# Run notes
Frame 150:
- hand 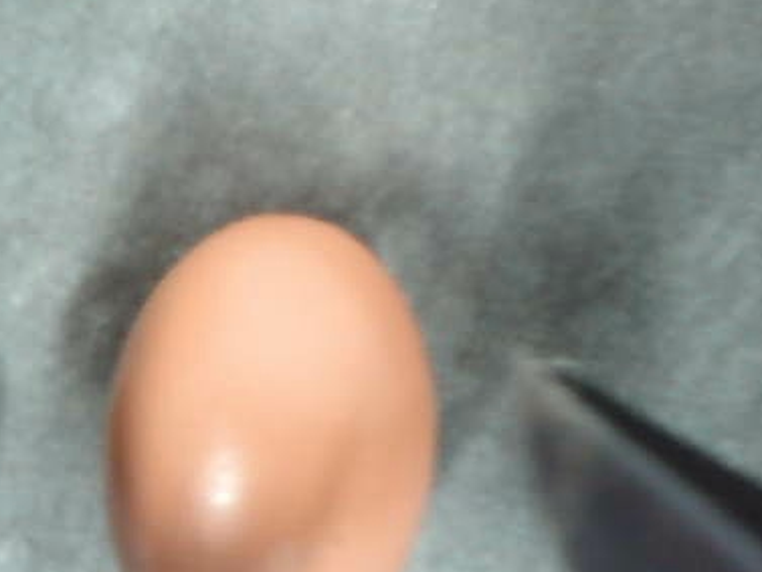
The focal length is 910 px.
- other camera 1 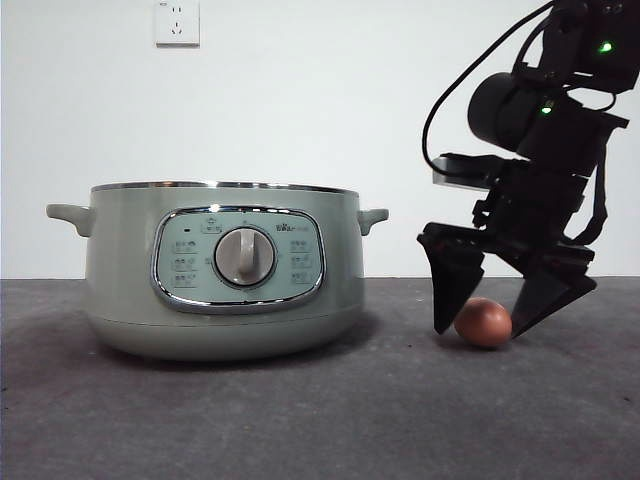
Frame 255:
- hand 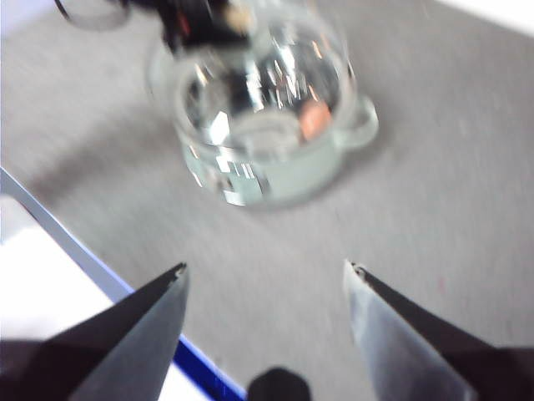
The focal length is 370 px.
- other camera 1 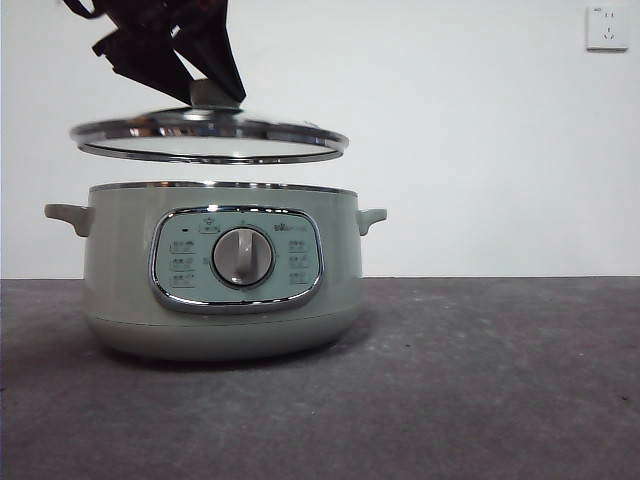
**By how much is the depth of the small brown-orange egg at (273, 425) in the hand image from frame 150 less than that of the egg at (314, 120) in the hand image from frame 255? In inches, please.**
16.5 inches.

